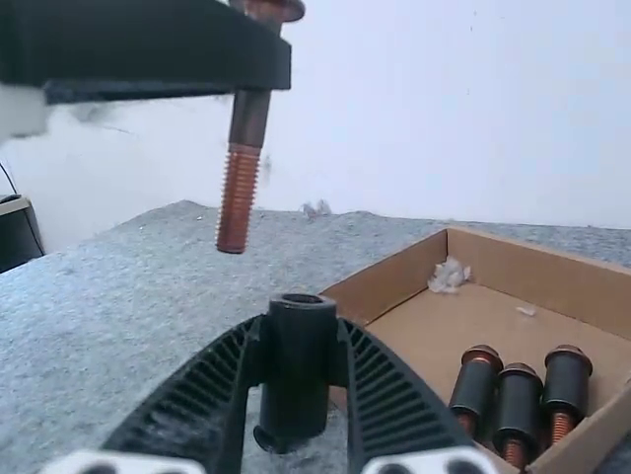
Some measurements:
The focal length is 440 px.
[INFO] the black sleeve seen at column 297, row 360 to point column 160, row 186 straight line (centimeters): 69.4
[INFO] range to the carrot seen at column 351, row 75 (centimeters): no carrot in view
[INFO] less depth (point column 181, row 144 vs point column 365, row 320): point column 365, row 320
